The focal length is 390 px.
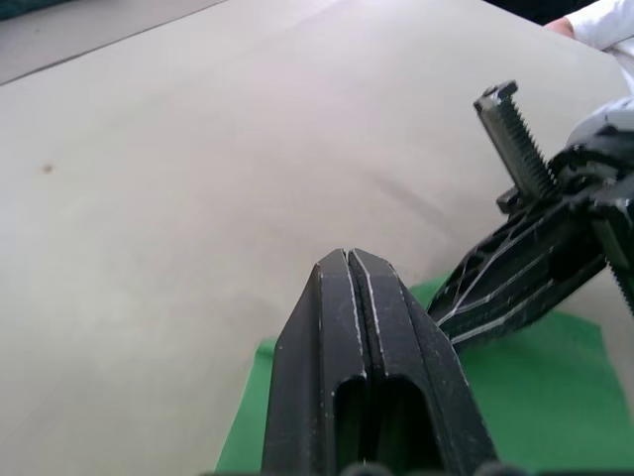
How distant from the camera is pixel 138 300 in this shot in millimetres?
149

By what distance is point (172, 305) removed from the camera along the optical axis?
0.493 feet

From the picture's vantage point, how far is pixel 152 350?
13.7cm

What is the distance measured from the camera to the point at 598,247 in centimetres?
13.1

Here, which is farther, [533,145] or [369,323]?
[533,145]

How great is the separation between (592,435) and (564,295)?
0.061m

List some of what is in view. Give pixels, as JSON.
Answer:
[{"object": "white sleeve", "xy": [606, 19]}]

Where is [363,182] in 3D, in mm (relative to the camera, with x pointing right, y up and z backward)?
(26, 31, -226)

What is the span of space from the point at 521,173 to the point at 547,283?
0.051m

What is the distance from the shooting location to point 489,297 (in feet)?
0.420

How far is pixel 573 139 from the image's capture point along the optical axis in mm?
164

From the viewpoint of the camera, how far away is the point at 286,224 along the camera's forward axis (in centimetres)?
19.2

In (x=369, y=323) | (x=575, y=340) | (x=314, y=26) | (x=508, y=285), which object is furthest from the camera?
(x=314, y=26)

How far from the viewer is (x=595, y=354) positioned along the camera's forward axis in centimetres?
17.2

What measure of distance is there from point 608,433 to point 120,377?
7.15 inches

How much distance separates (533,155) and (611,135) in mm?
29

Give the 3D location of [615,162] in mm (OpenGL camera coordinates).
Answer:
(107, 27, -138)

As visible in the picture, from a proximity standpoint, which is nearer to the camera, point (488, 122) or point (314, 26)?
point (488, 122)
